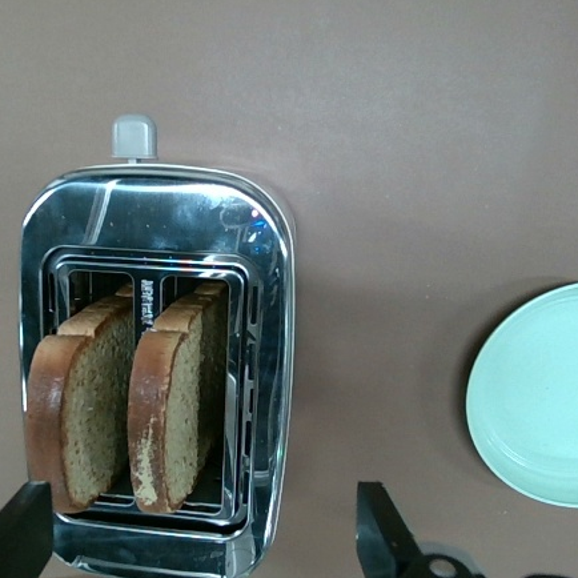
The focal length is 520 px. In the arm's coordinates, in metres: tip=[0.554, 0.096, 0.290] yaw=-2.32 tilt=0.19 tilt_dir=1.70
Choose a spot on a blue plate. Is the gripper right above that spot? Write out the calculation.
Blue plate: pixel (564, 384)
Spot straight below the gripper: (245, 361)
Error right in the picture ≈ 0.254 m
Error up in the picture ≈ -0.079 m
Picture right, in the arm's axes = (cos(yaw), sin(yaw)) = (cos(-2.32), sin(-2.32)) = (-0.681, -0.732)
Picture up, in the arm's axes = (-sin(yaw), cos(yaw)) = (0.732, -0.681)
Move = error right × picture right + error up × picture up = 0.254 × (-0.681, -0.732) + (-0.079) × (0.732, -0.681) = (-0.231, -0.132) m
Goal = tip + move = (0.554, 0.096) + (-0.231, -0.132) = (0.323, -0.036) m
Length of the move = √((-0.231)² + (-0.132)²) = 0.266 m
Lined up (within 0.02 m)? 0.266 ≥ 0.02, so no
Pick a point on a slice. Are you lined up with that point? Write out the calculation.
Slice: pixel (76, 440)
Spot straight below the gripper: (245, 361)
Error right in the picture ≈ -0.082 m
Error up in the picture ≈ -0.030 m
Picture right, in the arm's axes = (cos(yaw), sin(yaw)) = (cos(-2.32), sin(-2.32)) = (-0.681, -0.732)
Picture up, in the arm's axes = (-sin(yaw), cos(yaw)) = (0.732, -0.681)
Move = error right × picture right + error up × picture up = -0.082 × (-0.681, -0.732) + (-0.030) × (0.732, -0.681) = (0.034, 0.080) m
Goal = tip + move = (0.554, 0.096) + (0.034, 0.080) = (0.588, 0.176) m
Length of the move = √(0.034² + 0.080²) = 0.087 m
Lined up (within 0.02 m)? 0.087 ≥ 0.02, so no
